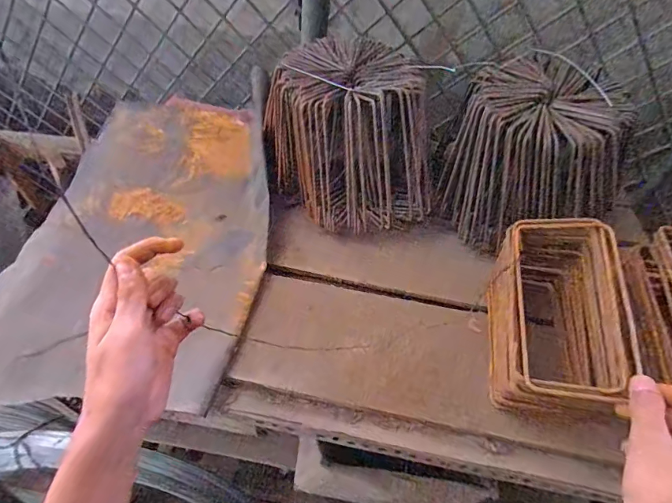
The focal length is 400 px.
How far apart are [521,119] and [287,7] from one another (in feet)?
2.017

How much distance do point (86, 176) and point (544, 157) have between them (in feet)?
2.452

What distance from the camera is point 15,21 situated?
994mm

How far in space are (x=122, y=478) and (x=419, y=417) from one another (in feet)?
1.016

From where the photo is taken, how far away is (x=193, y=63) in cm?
97.8

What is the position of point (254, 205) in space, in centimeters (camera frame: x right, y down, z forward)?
(-13.6, -7.6, 66.0)

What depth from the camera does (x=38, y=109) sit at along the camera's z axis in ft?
4.129

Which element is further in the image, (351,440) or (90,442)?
(351,440)

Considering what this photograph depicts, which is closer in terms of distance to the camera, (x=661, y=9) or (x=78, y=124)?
(x=661, y=9)

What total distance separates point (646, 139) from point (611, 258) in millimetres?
689

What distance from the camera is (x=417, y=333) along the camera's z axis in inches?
21.49

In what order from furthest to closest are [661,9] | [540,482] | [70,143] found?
[70,143] > [661,9] > [540,482]

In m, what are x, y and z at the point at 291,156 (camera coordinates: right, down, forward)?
(-0.070, -0.149, 0.620)

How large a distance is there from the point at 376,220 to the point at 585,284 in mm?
283

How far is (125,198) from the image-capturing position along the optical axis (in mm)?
679

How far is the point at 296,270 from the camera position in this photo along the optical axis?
1.997ft

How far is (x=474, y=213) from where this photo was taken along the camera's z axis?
1.976 feet

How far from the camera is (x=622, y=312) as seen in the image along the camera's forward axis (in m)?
0.390

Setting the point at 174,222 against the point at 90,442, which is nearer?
the point at 90,442

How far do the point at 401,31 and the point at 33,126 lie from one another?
1193 millimetres

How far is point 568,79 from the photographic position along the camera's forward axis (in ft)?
1.927

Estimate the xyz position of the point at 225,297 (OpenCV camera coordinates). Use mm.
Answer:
(-145, 60, 521)

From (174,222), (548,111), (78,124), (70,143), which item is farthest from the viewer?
(70,143)
